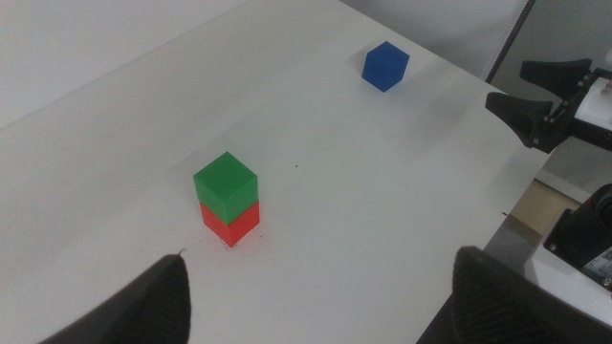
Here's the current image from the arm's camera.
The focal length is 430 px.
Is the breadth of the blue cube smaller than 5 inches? Yes
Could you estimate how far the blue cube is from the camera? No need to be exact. About 26 inches
